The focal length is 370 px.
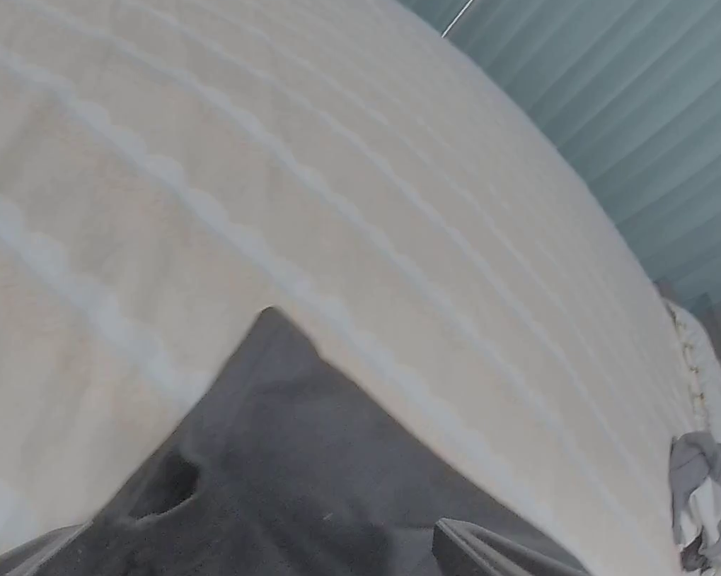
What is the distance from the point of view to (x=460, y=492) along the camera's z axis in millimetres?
181

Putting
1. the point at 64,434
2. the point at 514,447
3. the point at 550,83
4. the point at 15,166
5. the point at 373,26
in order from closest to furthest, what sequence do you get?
1. the point at 64,434
2. the point at 15,166
3. the point at 514,447
4. the point at 373,26
5. the point at 550,83

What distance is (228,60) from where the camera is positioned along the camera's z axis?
0.269m

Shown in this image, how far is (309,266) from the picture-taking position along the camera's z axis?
0.653ft

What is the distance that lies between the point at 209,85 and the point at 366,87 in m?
0.203

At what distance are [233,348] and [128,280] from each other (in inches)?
2.12

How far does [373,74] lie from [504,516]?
1.506 ft

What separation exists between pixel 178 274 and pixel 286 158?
0.402 ft

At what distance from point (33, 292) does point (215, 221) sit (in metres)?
0.094

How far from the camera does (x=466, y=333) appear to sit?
259 millimetres

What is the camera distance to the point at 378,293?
0.727 ft

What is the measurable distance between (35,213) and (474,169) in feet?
1.430

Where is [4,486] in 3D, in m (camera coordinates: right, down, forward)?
(-0.110, 0.061, 0.068)

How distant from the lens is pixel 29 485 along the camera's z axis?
2.91 inches

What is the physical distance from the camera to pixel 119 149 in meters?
0.162

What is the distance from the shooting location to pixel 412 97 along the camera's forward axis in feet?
1.506

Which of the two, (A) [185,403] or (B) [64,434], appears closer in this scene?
(B) [64,434]

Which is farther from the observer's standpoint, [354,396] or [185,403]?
[354,396]

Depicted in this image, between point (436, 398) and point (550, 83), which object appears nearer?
point (436, 398)

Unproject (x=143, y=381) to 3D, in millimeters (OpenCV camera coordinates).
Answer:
(-80, 33, 117)

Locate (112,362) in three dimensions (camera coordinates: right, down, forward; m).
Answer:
(-0.091, 0.026, 0.113)

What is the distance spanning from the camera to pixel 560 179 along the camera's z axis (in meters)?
0.788

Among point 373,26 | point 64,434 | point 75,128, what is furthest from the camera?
point 373,26
